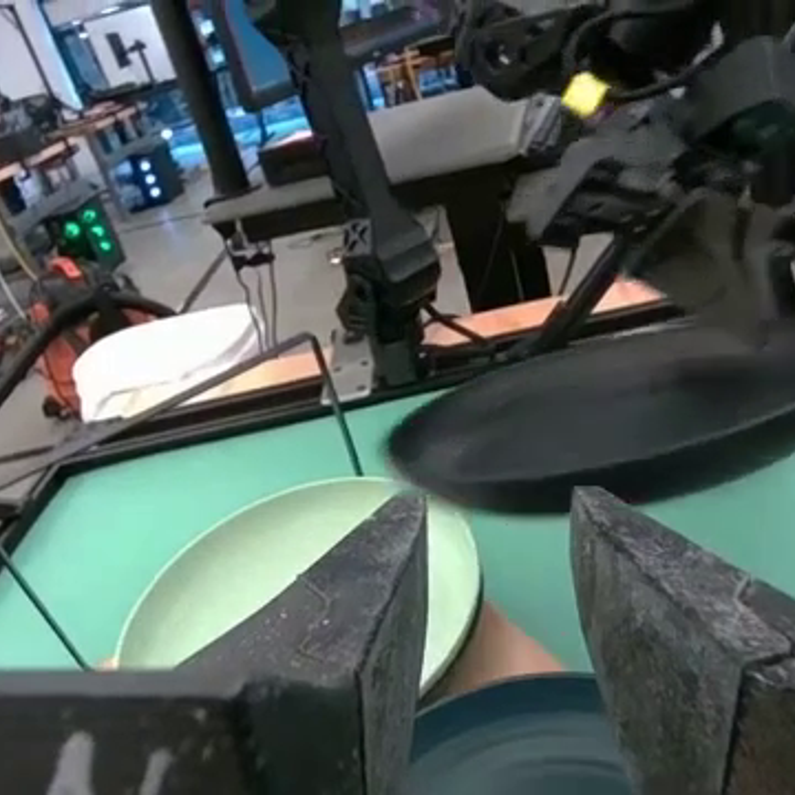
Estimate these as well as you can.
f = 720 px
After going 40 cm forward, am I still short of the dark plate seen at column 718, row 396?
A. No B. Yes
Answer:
A. No
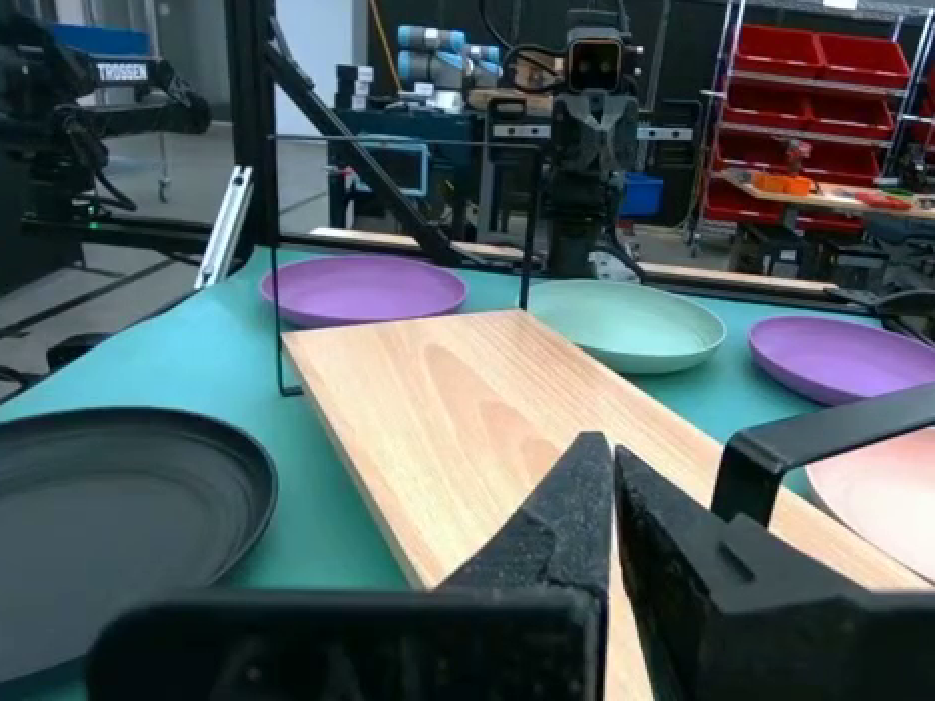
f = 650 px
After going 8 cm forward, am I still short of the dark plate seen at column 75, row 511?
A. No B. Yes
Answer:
B. Yes
